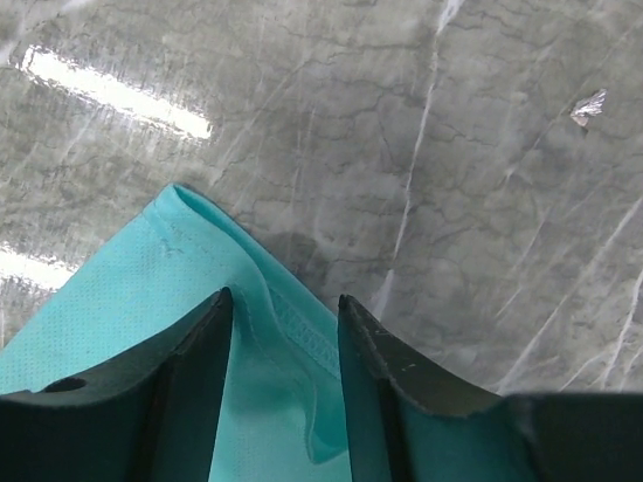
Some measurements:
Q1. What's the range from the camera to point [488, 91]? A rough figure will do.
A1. Point [488, 91] has a depth from the camera of 0.15 meters.

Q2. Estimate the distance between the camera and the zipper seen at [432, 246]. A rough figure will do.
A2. No zipper in view, so I can't say.

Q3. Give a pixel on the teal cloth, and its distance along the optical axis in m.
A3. [164, 281], 0.15 meters

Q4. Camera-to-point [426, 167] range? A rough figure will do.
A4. Seen from the camera, point [426, 167] lies at a depth of 0.15 meters.

